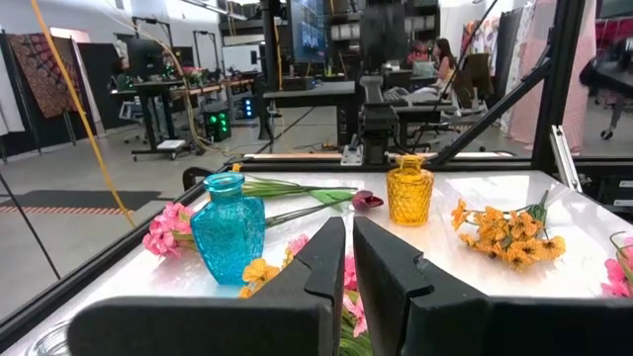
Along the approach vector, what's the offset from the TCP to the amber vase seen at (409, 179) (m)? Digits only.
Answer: 0.357
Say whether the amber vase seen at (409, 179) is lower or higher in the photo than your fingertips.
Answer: Higher
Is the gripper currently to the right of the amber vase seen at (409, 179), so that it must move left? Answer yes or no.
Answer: No
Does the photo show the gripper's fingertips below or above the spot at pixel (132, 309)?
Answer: Above
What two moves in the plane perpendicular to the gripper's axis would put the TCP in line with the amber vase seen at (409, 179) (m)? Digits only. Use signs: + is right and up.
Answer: (0.125, -0.106)
